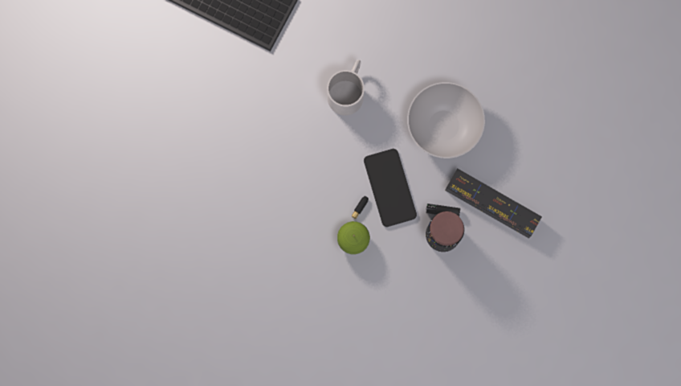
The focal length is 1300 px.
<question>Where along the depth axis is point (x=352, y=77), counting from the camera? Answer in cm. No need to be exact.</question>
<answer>271cm</answer>
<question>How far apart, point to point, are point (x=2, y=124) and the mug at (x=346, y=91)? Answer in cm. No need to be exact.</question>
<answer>73cm</answer>
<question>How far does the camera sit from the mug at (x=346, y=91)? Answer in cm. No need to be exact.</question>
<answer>275cm</answer>
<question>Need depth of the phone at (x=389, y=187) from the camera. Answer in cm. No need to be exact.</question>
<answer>272cm</answer>
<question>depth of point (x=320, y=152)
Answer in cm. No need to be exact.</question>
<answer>274cm</answer>
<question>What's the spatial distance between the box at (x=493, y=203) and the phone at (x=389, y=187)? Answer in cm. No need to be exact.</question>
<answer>22cm</answer>
